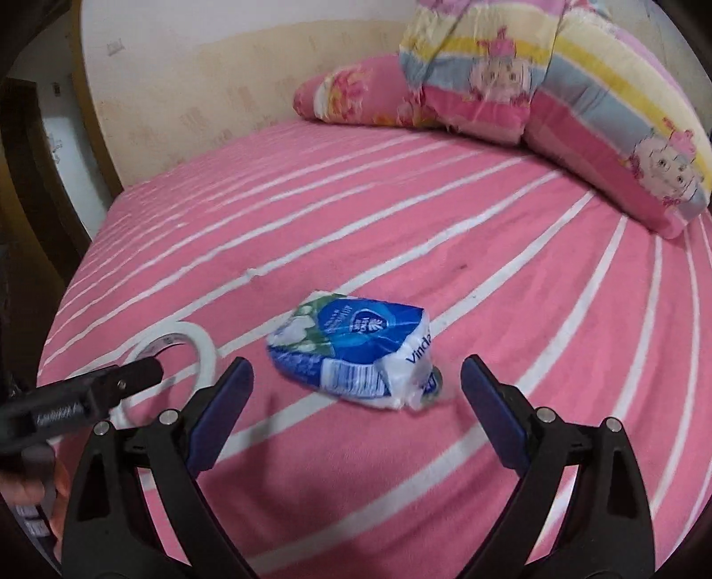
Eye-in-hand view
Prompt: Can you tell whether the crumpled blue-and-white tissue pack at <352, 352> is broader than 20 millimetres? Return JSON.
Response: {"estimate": true}

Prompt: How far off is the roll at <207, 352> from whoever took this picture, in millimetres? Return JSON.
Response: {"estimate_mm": 163}

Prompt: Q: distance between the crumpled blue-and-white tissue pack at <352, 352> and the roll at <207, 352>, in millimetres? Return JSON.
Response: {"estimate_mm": 105}

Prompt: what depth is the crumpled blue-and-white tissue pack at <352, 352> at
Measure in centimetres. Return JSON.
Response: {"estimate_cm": 13.2}

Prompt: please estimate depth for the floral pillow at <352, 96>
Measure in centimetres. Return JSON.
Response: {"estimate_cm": 58.4}

